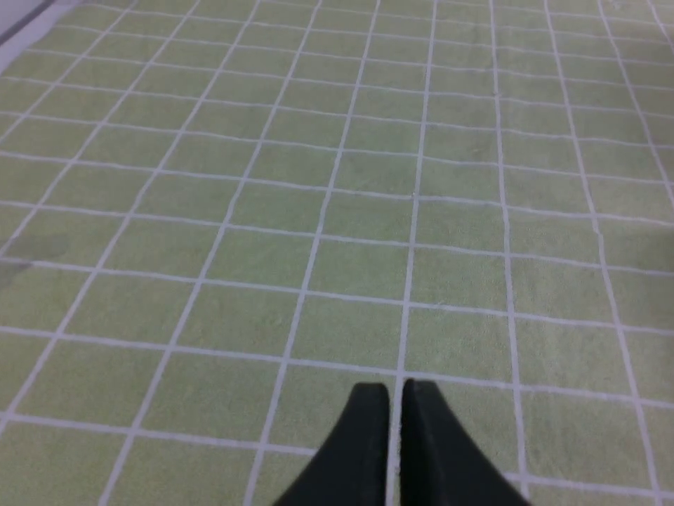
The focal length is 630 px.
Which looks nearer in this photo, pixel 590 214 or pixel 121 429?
pixel 121 429

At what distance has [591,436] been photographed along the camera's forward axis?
239mm

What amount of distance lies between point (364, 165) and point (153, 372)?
6.72 inches

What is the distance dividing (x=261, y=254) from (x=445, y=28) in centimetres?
29.0

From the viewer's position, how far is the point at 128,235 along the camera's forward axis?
0.317 metres

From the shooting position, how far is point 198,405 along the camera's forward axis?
24.7 centimetres

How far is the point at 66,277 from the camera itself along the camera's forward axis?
0.296m

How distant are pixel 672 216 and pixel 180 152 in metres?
0.276

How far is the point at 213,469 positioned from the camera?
229mm

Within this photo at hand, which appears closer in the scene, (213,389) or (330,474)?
(330,474)

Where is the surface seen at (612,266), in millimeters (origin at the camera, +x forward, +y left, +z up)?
(307, -136, -6)

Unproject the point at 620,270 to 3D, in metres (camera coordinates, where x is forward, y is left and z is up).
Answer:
(0.305, -0.139, -0.009)

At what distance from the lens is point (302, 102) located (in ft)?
1.361

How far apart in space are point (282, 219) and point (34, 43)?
26.3 centimetres

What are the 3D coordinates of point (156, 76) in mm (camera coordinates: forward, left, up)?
(434, 120, 118)

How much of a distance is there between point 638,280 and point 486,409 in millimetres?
113

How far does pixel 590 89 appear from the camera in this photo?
43.6cm

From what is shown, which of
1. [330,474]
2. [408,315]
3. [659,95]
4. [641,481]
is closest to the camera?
[330,474]

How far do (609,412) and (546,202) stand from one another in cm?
13.3

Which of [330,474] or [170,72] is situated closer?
[330,474]

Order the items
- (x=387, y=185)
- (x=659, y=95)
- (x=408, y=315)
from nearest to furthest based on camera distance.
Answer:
(x=408, y=315) < (x=387, y=185) < (x=659, y=95)

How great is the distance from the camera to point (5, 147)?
37.0 cm

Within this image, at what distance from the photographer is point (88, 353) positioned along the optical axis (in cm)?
26.5
